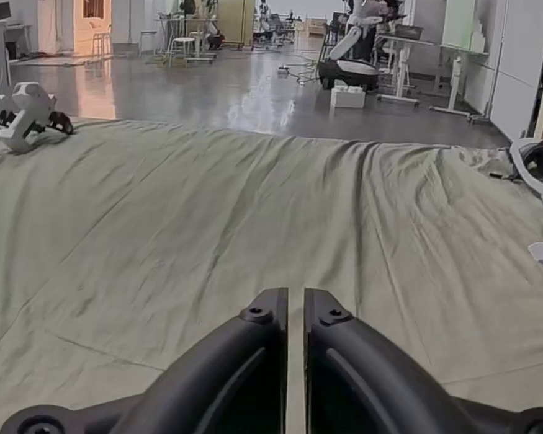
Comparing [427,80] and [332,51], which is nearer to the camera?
[332,51]

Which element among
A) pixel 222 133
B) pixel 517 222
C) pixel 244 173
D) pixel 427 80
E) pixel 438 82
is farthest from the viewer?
pixel 427 80

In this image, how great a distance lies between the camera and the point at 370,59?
3.835m

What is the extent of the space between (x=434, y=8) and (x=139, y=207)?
573.2 cm

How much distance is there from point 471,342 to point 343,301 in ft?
0.564

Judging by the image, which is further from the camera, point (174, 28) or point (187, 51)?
point (174, 28)

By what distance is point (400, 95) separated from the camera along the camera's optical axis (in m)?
3.548

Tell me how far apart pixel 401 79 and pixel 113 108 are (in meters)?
3.145

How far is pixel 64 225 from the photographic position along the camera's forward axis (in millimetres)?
539

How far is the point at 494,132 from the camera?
287.6cm

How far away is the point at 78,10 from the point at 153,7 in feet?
5.773

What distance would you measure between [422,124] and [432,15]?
296.0cm

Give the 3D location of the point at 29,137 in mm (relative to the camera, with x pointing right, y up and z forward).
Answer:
(-723, 199, 878)

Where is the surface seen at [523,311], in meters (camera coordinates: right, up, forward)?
(0.343, -0.149, 0.404)

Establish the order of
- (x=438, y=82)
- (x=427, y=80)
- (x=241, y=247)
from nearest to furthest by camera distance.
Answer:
1. (x=241, y=247)
2. (x=438, y=82)
3. (x=427, y=80)

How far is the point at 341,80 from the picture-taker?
3.726m

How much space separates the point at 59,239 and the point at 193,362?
0.539 metres

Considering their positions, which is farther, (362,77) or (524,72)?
(362,77)

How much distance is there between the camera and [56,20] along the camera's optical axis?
5.799m

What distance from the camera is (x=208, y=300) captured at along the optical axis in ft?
1.437

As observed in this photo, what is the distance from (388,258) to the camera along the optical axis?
0.523 m

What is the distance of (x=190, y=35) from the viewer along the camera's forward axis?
213.26 inches

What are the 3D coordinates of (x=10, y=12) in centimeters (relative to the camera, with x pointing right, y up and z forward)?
(-544.8, 377.5, 505.9)
